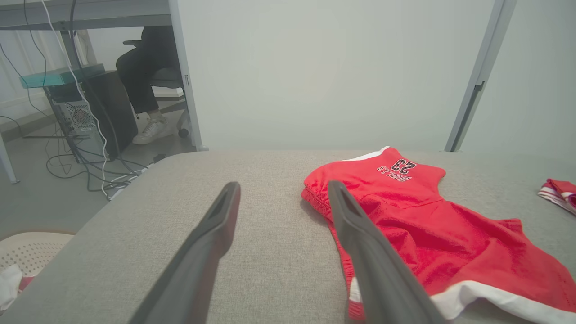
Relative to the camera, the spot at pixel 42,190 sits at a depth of 109.7 cm.
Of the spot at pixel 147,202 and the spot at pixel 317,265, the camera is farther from the spot at pixel 147,202.
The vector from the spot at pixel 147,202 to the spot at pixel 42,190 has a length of 127.5 cm.
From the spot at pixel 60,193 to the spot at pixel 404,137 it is 164.4 cm.
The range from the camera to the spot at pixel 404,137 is 85.0 cm.
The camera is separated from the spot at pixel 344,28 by 67.4 cm.
